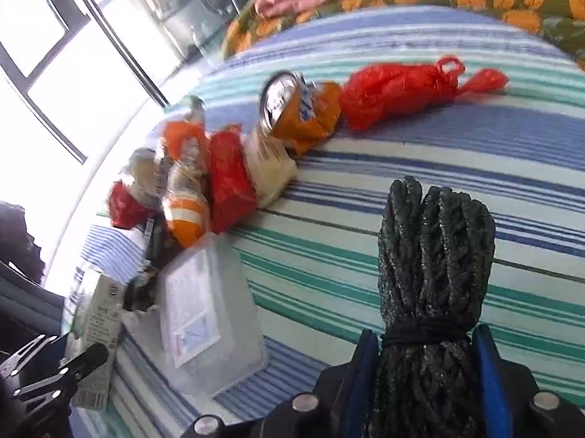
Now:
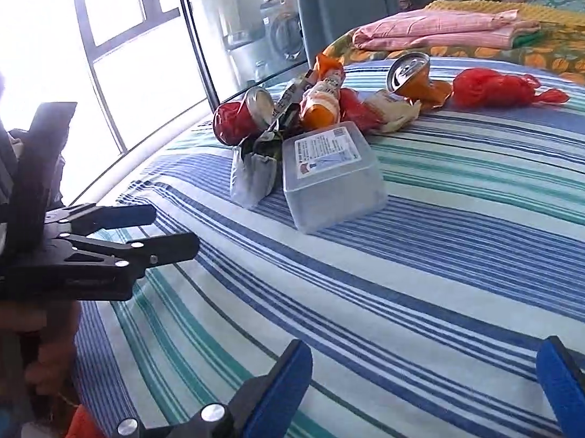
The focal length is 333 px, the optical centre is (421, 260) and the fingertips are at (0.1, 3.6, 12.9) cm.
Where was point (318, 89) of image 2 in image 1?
[175, 185]
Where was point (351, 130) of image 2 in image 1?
[211, 261]
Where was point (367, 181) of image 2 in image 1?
[233, 362]
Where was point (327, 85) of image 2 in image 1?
[184, 170]
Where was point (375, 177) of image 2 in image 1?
[240, 353]
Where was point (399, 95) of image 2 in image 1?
[275, 138]
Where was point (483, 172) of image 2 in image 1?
[373, 287]
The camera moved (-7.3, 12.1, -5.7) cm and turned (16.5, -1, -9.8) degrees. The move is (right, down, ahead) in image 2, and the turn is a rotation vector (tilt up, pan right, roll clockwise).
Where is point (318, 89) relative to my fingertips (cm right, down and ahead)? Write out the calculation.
In image 1: (175, 185)
Lens distortion: large, but it has little effect on this depth
Corrected for the turn = (175, 185) rotated by (-16.5, 1, 9.8) degrees = (201, 244)
Shift in y = 244 - 89 = 155 px
Pixels from centre = 244 - 260 = -16 px
Depth = (focal length * move down - pixels from centre * move ahead) / shift = (333 * 12.1 - (-16) * (-5.7)) / 155 = (4029.3 - 91.2) / 155 = 3938.1 / 155 = 25.4 cm
Right of the camera ~ -9.0 cm
Down from the camera ~ -15.1 cm
From the fingertips = (right, down, depth) - fingertips = (-9.0, -15.1, 25.4) - (0.1, 3.6, 12.9) = (-9.1, -18.7, 12.5) cm
Between the fingers? no
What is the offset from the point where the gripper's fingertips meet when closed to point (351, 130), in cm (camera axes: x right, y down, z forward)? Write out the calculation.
In image 1: (211, 261)
Lens distortion: large, but it has little effect on this depth
Corrected for the turn = (211, 261) rotated by (-16.5, 1, 9.8) degrees = (208, 322)
Shift in y = 322 - 130 = 192 px
Pixels from centre = 322 - 260 = 62 px
Depth = (focal length * move down - pixels from centre * move ahead) / shift = (333 * 12.1 - 62 * (-5.7)) / 192 = (4029.3 - (-353.4)) / 192 = 4382.7 / 192 = 22.8 cm
Right of the camera ~ -5.2 cm
Down from the camera ~ -9.6 cm
From the fingertips = (right, down, depth) - fingertips = (-5.2, -9.6, 22.8) - (0.1, 3.6, 12.9) = (-5.3, -13.2, 9.9) cm
Between the fingers? no
